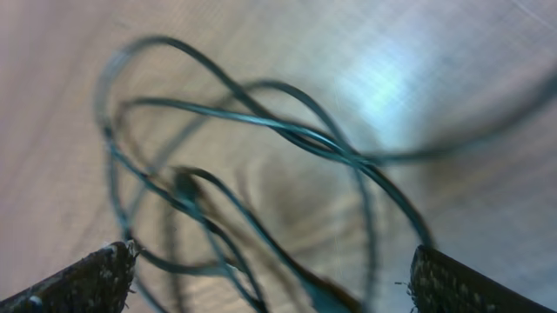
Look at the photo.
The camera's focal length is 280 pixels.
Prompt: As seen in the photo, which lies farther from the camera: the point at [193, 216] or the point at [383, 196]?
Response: point at [193, 216]

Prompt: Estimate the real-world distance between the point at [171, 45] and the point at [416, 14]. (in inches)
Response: 5.8

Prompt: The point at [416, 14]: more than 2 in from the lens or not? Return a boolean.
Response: true

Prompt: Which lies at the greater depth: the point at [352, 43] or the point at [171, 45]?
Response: point at [171, 45]

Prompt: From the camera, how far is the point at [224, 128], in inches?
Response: 6.9

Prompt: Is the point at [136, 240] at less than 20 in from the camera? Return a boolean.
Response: true

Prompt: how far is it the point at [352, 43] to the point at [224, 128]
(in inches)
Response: 3.5

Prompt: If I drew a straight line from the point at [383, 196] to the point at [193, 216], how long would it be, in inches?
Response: 4.9

